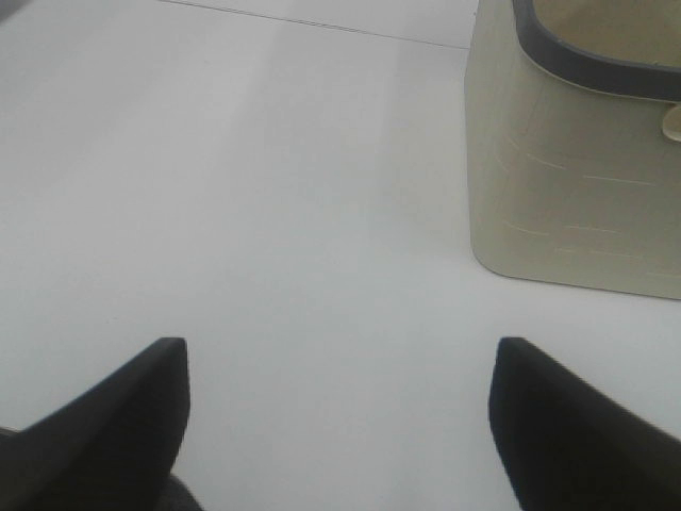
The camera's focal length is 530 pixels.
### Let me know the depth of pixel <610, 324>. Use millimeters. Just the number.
429

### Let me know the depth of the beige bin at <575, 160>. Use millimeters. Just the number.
336

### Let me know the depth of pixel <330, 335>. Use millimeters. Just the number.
409

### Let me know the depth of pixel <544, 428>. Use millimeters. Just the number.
96

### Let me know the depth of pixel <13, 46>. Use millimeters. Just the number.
645

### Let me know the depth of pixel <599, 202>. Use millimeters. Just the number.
363

